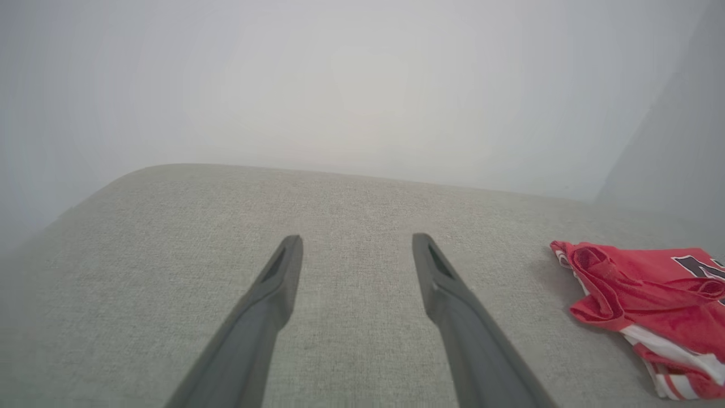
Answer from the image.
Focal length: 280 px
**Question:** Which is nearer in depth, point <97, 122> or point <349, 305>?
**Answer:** Point <349, 305>

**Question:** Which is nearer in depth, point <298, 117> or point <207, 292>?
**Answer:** Point <207, 292>

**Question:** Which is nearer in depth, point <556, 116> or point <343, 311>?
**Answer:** Point <343, 311>

